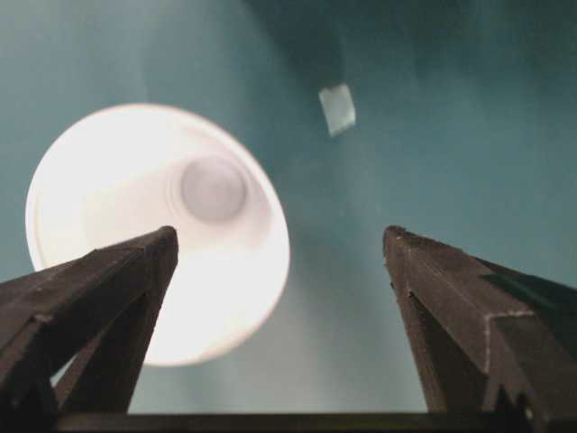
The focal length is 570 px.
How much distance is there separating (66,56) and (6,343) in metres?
0.206

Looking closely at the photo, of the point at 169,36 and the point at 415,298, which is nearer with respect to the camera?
the point at 415,298

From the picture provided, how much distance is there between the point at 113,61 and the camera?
234mm

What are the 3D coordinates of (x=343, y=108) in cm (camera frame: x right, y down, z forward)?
(1.7, -5.5, 23.0)

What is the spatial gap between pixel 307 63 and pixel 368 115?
0.032 meters

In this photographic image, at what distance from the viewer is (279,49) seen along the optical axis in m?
0.227

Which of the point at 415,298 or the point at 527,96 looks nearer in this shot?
the point at 415,298

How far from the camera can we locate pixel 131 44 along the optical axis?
0.231 metres

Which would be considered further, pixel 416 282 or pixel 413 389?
pixel 413 389

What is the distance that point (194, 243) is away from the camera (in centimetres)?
24.3

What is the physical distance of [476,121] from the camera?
8.94 inches

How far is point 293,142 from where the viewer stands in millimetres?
236

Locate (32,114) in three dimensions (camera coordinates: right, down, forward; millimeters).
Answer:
(-116, -56, 243)

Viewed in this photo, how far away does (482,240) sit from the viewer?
23.9 cm

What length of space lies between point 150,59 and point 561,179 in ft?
0.580

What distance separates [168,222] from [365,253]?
8.5cm

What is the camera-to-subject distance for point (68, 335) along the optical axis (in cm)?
7.2
